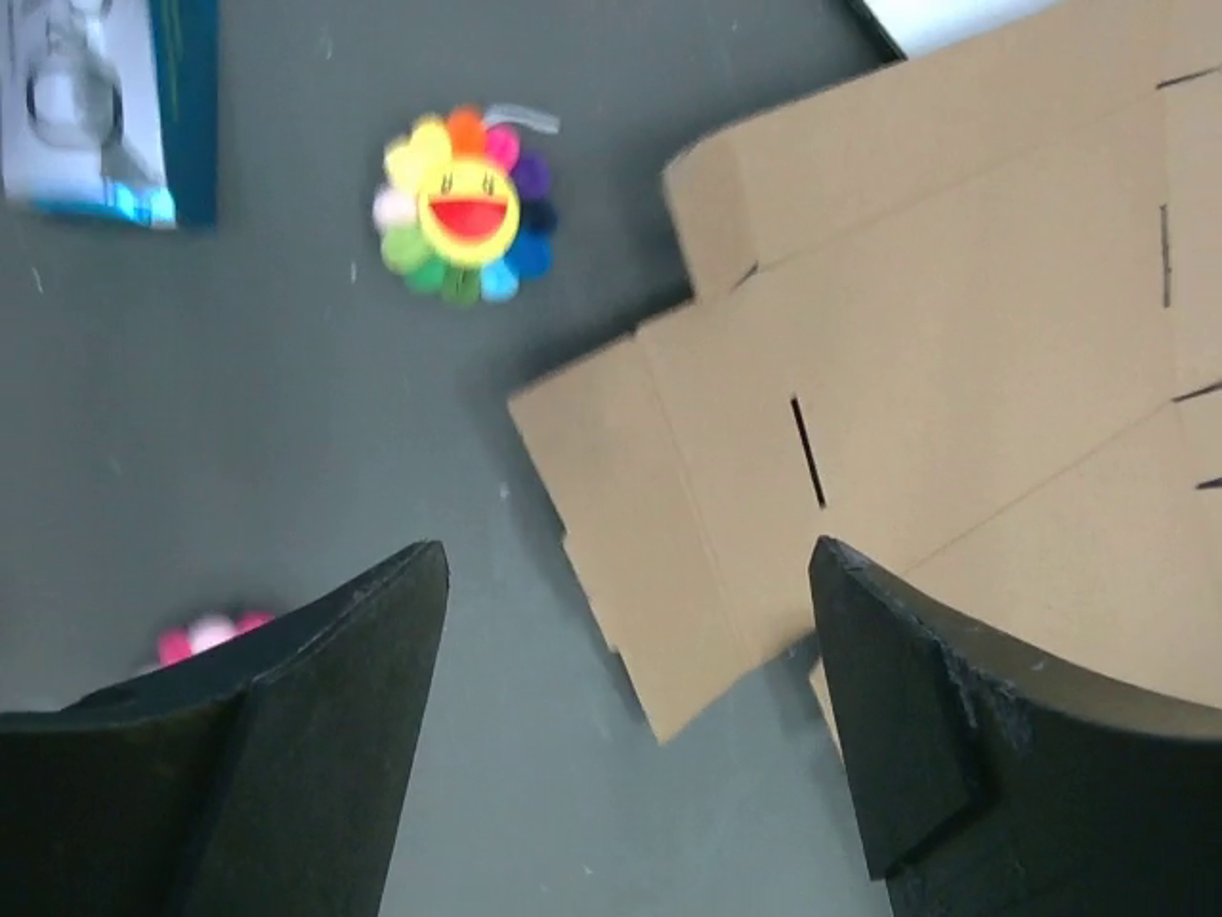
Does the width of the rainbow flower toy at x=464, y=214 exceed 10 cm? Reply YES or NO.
NO
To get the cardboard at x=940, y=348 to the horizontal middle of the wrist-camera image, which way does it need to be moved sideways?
left
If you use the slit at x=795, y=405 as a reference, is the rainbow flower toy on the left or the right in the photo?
left
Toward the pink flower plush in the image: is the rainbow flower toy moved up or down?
down
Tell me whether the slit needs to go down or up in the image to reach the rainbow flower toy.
up
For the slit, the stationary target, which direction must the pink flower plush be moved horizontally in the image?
right
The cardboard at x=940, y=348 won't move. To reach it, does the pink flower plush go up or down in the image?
up
